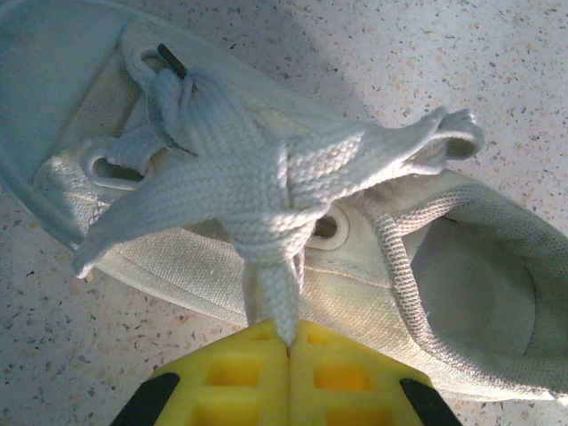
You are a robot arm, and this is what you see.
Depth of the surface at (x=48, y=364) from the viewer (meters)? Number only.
0.143
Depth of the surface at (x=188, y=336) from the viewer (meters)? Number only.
0.153
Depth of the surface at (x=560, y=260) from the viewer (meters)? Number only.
0.103
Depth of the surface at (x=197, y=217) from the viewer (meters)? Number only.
0.077
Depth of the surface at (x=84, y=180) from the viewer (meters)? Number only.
0.112
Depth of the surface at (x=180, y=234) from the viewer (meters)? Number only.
0.109
